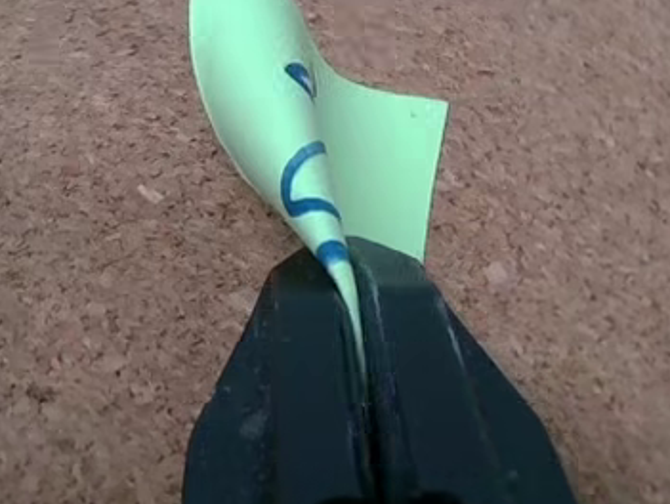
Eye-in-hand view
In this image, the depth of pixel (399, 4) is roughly one hundred forty-two millimetres.
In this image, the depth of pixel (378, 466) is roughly sixty-four millimetres.
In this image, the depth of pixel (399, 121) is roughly one hundred twenty-three millimetres.
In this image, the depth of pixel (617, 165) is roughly one hundred twenty-one millimetres.
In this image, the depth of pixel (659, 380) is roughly one hundred millimetres.
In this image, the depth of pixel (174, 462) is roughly ninety-one millimetres.
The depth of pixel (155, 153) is one hundred nineteen millimetres.
